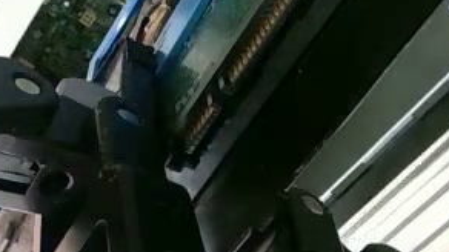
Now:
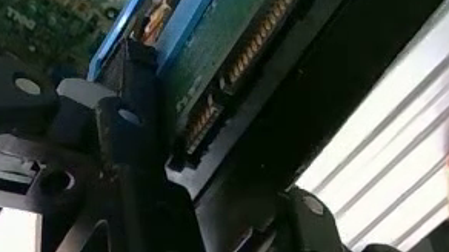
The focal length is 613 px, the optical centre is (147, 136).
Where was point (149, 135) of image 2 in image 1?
on the gripper
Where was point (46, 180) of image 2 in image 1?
on the gripper
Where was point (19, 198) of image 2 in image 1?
on the gripper
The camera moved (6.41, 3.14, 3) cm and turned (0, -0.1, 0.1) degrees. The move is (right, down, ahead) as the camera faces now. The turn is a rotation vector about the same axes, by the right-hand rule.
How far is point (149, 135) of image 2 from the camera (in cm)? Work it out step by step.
Match in image 1: it moves with the camera, so can't triangulate
Depth ≈ 11.8 cm
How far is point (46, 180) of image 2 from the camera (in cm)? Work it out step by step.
Match in image 1: it moves with the camera, so can't triangulate
Depth ≈ 11.5 cm
